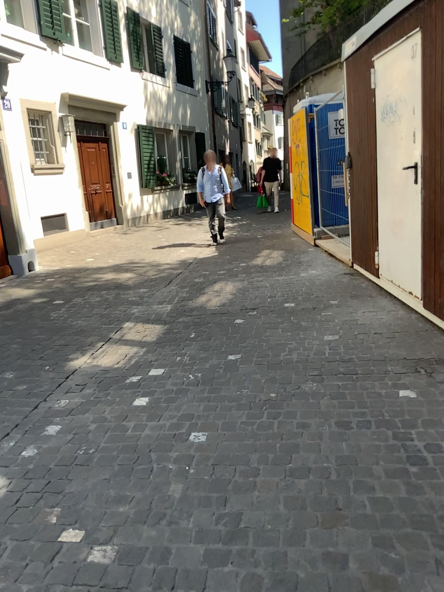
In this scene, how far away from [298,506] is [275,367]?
4.62ft

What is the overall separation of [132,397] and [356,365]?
149cm

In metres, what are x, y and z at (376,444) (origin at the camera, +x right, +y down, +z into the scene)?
(0.74, 0.72, 2.36)

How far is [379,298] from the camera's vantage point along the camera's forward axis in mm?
4711

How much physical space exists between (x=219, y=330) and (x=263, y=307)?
0.72m

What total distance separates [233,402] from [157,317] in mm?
2098

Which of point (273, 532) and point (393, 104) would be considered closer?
point (273, 532)

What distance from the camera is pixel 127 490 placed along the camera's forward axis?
7.23 feet

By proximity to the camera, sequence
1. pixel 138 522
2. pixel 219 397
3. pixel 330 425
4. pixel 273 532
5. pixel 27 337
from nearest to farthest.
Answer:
pixel 273 532 → pixel 138 522 → pixel 330 425 → pixel 219 397 → pixel 27 337

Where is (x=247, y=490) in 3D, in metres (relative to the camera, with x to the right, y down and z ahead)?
(0.11, 0.85, 2.12)

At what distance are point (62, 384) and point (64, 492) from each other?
130 centimetres

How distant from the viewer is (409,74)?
3.67m

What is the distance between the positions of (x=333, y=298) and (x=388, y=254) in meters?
0.74

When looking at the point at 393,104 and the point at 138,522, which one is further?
the point at 393,104

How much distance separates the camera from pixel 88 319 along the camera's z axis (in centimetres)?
495

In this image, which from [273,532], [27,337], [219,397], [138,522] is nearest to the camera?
[273,532]

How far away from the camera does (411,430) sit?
96.2 inches

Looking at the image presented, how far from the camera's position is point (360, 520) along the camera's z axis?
188cm

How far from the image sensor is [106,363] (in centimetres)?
376

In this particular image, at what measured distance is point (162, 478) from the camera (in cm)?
226

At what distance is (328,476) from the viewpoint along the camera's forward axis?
84.7 inches

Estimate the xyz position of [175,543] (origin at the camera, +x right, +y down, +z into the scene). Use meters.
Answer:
(-0.18, 0.95, 1.86)

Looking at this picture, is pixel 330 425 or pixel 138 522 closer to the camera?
pixel 138 522
